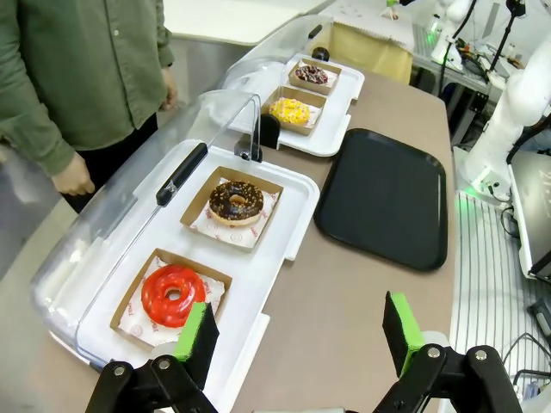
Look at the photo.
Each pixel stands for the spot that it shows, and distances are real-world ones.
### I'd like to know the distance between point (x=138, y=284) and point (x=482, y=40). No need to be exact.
About 2336 mm, straight-line.

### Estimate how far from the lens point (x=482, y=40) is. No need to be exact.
1553 mm from the camera.

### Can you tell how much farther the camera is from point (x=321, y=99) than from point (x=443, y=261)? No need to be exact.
Looks like 258 mm.

